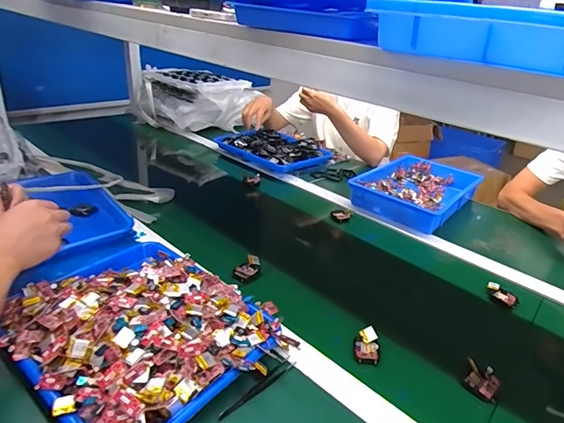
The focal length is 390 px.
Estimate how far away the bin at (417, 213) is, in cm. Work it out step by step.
Edge pixels: (353, 177), (461, 208)
Actual size across the line of sight ≈ 29.6 cm
Size in the image = √((461 - 353)² + (208 - 177)²) = 112 px
Depth = focal length · actual size / size in the image = 390 · 29.6 / 112 = 103.1 cm
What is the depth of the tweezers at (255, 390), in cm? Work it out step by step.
Edge pixels: (218, 417), (290, 362)
Actual size across the line of sight ≈ 11.4 cm
Size in the image = √((290 - 218)² + (417 - 362)²) = 91 px
Depth = focal length · actual size / size in the image = 390 · 11.4 / 91 = 48.9 cm
